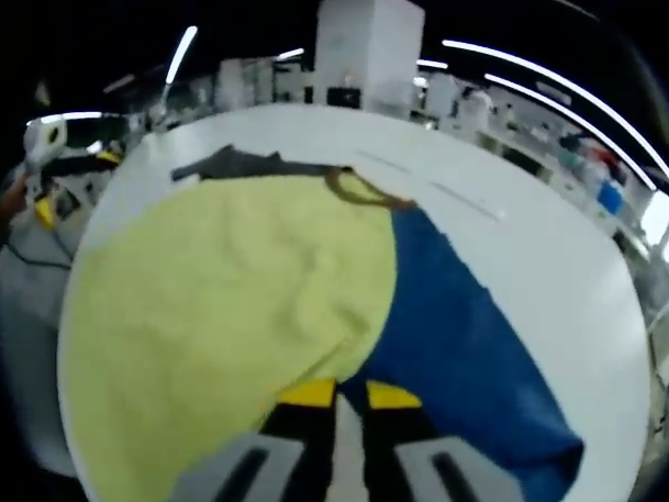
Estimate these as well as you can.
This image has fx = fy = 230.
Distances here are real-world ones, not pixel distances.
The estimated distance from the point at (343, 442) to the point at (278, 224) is 192 mm.
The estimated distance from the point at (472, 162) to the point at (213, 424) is 692 mm.
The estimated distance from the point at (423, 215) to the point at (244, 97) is 6326 mm.
